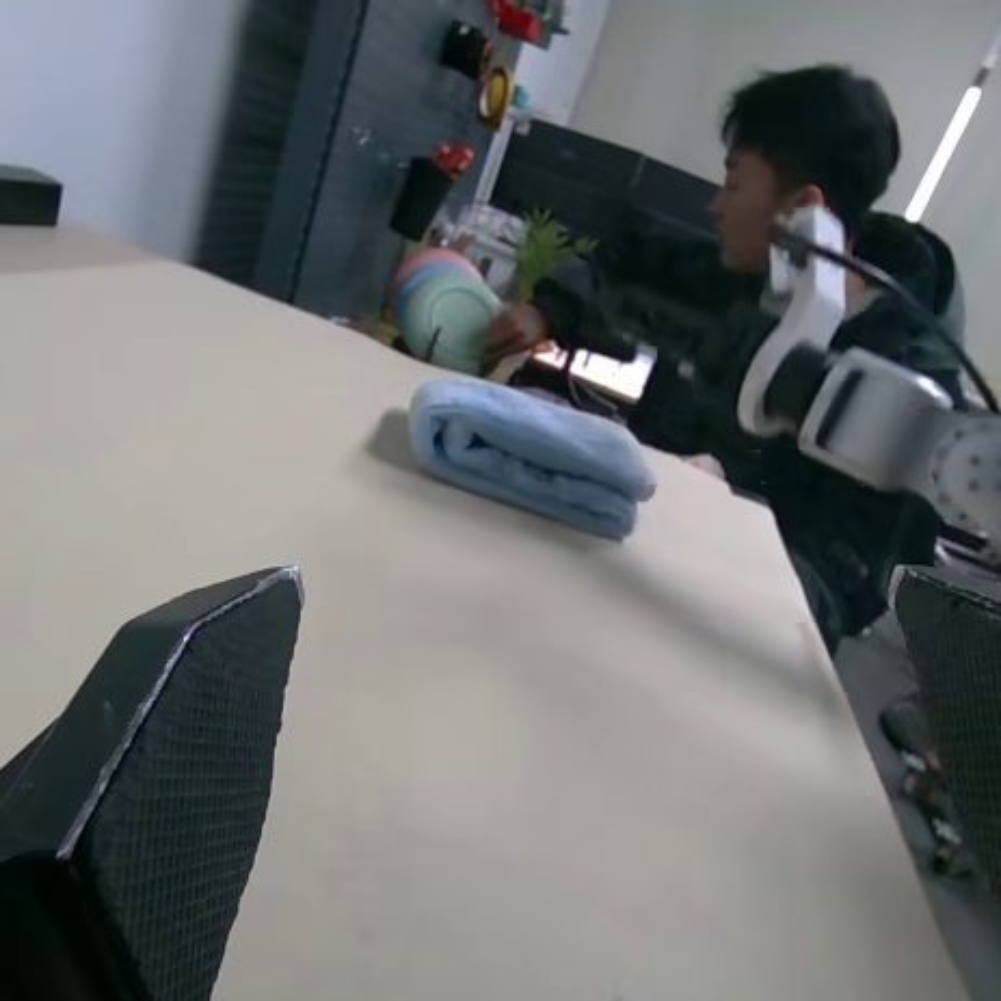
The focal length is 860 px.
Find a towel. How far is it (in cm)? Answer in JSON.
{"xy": [532, 452], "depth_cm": 51.8}
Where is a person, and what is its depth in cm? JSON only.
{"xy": [822, 141], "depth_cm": 90.0}
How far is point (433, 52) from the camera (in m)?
1.310
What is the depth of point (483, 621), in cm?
36.6
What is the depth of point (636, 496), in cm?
52.4
